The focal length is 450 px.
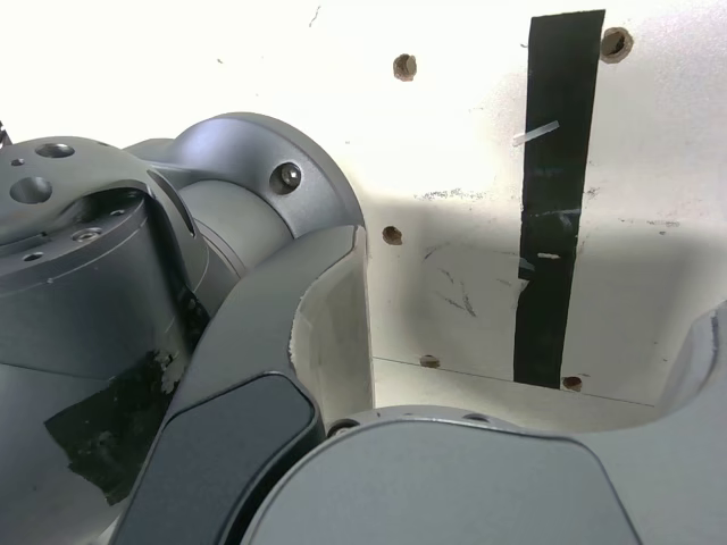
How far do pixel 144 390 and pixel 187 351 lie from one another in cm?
1.8

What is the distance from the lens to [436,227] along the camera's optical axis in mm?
182

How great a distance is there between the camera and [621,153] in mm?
143

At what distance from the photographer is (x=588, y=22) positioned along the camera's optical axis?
129mm

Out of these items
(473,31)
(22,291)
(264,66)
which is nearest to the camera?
(22,291)

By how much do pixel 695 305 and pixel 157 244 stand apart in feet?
0.600

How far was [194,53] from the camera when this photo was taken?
18.1cm

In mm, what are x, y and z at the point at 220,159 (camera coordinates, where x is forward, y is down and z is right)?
(177, -46, -56)

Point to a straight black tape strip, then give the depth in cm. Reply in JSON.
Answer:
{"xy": [554, 206], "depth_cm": 16.0}

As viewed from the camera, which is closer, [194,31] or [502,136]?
[502,136]

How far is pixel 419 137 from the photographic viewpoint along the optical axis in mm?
165

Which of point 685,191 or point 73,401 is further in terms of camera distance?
point 685,191

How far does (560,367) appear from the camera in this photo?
0.195 metres

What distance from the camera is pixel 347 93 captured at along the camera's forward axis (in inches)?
6.56

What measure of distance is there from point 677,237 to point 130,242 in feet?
0.559

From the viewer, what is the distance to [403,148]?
0.556 ft

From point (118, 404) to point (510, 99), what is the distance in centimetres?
15.0

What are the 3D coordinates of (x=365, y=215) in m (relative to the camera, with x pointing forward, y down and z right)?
(0.191, -0.025, 0.002)
